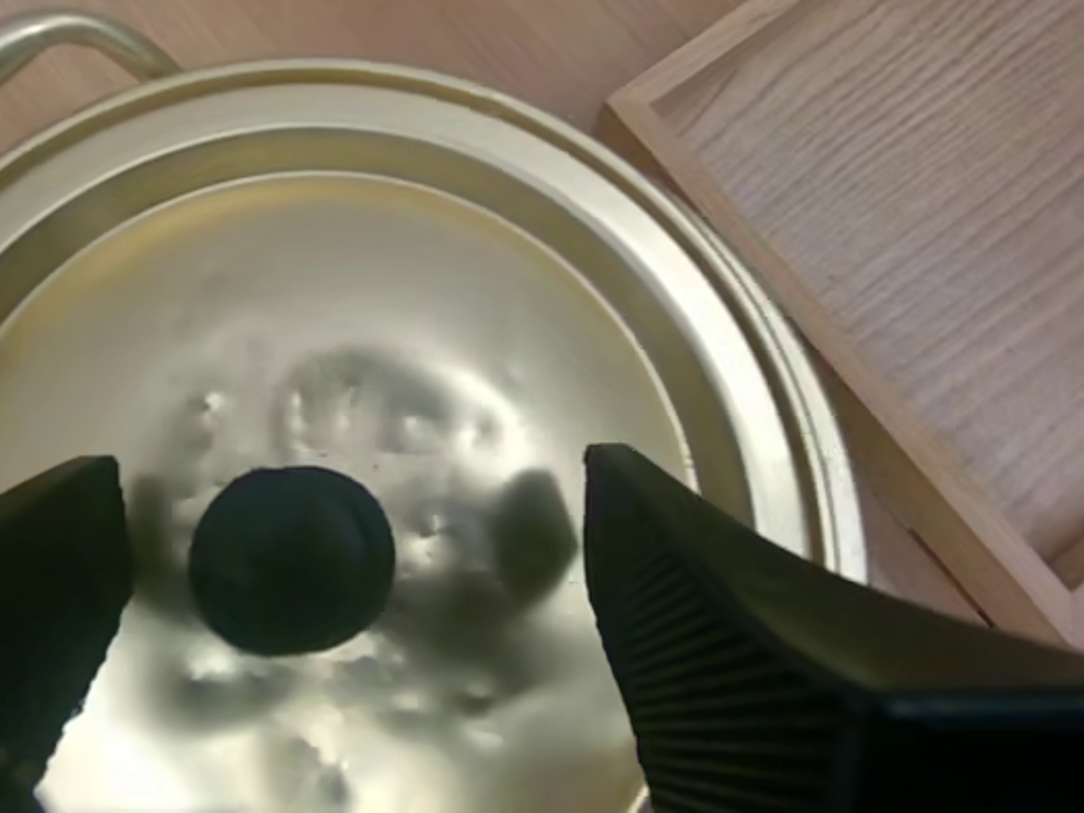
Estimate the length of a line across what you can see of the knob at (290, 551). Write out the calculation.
Actual size ≈ 2.7 cm
Endpoints: (290, 468), (290, 654)
Apparent size = 654 − 468 = 186 px
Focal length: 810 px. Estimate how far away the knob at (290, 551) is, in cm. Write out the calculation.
Distance from the camera = focal length × actual size ÷ apparent size = 810 × 2.7 ÷ 186 = 11.8 cm
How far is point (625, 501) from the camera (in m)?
0.101
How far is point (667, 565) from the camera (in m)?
0.086
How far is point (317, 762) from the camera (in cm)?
12.0
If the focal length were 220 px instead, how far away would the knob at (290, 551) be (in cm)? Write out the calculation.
Distance from the camera = focal length × actual size ÷ apparent size = 220 × 2.7 ÷ 186 = 3.2 cm
